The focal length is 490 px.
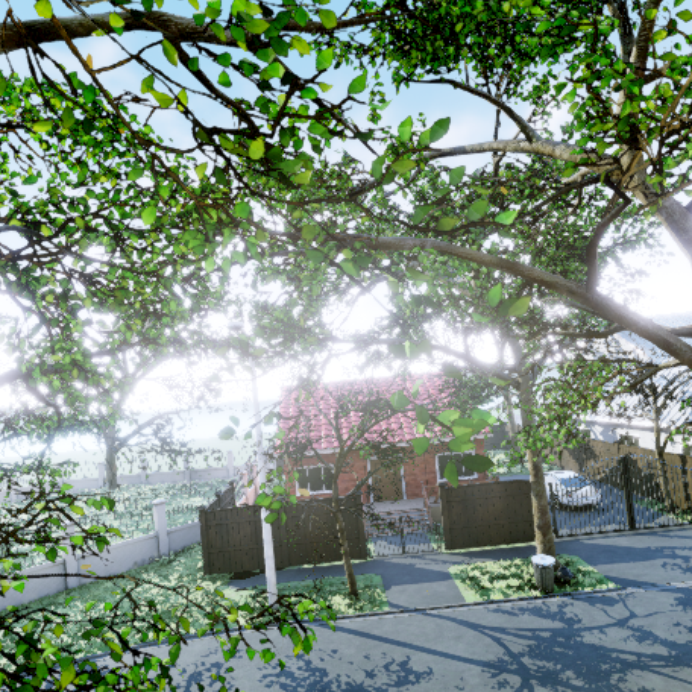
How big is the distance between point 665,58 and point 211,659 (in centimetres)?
1447

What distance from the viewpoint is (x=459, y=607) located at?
13798 mm

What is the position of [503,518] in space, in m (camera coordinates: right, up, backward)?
(5.97, -6.64, -18.23)

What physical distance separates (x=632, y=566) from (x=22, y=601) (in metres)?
21.0

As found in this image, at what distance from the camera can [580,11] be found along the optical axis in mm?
4223

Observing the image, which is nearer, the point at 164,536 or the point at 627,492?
the point at 627,492

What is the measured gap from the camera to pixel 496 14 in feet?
22.6

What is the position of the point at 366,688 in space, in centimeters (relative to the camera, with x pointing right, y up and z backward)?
(45, -758, -1026)

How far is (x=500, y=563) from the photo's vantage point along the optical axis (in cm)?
1656

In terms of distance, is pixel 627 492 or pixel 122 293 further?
pixel 627 492

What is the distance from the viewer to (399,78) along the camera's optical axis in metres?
8.48

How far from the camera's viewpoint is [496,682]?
10.1 m

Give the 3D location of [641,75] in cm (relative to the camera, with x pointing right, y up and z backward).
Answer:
(442, 402, -763)

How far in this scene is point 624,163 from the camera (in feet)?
26.1

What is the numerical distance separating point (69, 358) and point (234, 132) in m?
4.84

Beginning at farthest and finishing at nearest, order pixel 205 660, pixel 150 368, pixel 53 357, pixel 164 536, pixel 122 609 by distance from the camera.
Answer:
1. pixel 150 368
2. pixel 164 536
3. pixel 122 609
4. pixel 205 660
5. pixel 53 357

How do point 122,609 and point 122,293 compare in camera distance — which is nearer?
point 122,293

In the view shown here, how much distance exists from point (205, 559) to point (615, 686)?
13.5m

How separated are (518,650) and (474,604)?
2649 mm

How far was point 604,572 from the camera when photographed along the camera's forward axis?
15175mm

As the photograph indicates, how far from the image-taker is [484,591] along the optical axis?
1466 centimetres

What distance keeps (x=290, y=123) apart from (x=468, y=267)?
18.8 ft

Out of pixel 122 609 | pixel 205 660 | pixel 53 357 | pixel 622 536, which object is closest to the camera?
pixel 53 357
